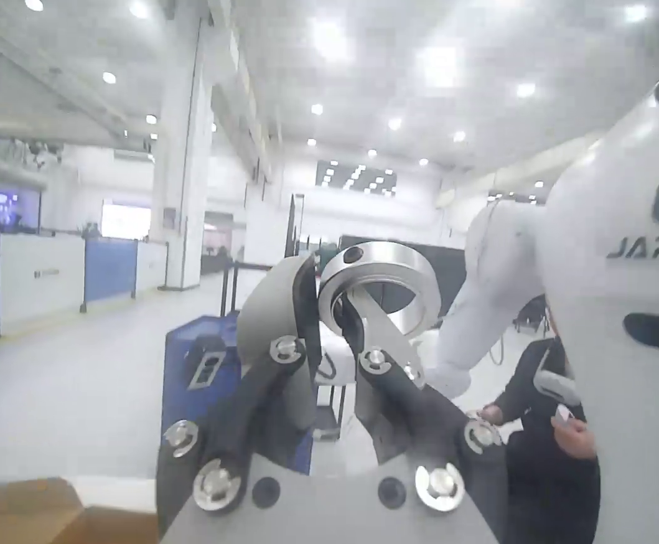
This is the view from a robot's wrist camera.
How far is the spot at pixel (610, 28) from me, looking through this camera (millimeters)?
3884 mm.
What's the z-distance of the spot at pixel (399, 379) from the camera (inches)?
3.3 in.
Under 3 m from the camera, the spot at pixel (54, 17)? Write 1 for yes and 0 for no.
0
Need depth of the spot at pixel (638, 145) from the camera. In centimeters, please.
17.5 cm.
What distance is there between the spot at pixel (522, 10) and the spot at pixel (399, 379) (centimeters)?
608.9 cm.
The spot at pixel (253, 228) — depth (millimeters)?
6887 mm.
